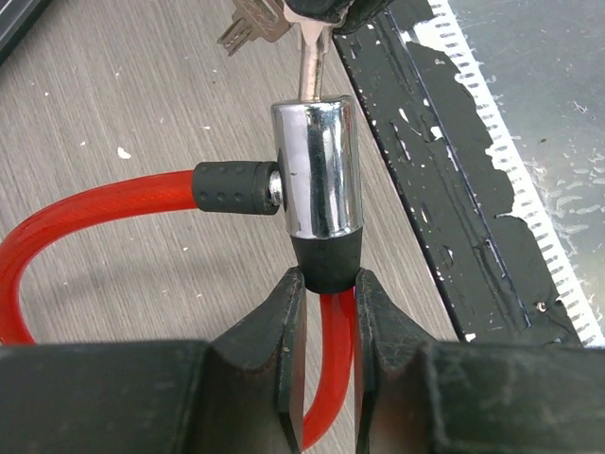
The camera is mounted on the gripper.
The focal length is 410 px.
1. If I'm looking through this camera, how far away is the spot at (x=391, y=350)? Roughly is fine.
approximately 8 centimetres
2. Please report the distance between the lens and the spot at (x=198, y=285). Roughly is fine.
approximately 30 centimetres
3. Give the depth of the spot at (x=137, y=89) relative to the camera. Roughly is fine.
approximately 32 centimetres
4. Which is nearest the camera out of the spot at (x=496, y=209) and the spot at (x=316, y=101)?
the spot at (x=316, y=101)
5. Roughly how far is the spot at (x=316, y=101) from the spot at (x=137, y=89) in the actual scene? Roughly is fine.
approximately 26 centimetres
